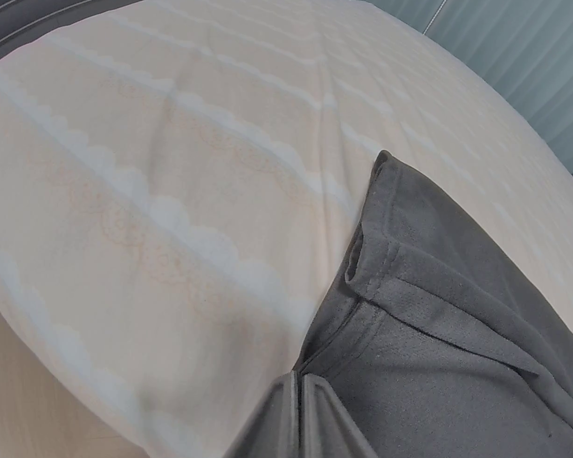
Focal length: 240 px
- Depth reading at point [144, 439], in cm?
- about 6.6 cm
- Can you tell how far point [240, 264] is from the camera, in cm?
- about 10.8 cm
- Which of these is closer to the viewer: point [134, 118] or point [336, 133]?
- point [134, 118]
